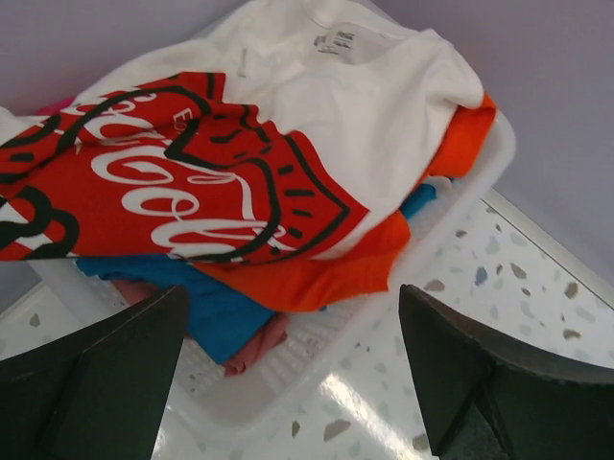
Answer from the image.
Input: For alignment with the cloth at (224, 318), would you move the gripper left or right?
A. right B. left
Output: B. left
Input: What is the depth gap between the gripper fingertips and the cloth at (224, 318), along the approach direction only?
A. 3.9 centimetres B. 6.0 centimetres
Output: B. 6.0 centimetres
